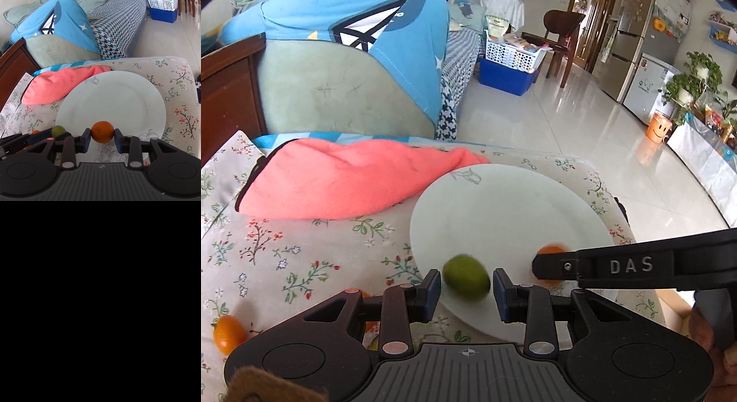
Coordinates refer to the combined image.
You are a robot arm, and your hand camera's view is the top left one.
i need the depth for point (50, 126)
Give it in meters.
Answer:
roughly 0.241m
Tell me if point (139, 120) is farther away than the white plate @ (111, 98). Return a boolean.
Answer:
false
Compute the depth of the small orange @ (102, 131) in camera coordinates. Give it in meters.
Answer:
roughly 0.132m
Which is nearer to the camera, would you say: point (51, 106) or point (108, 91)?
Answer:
point (108, 91)
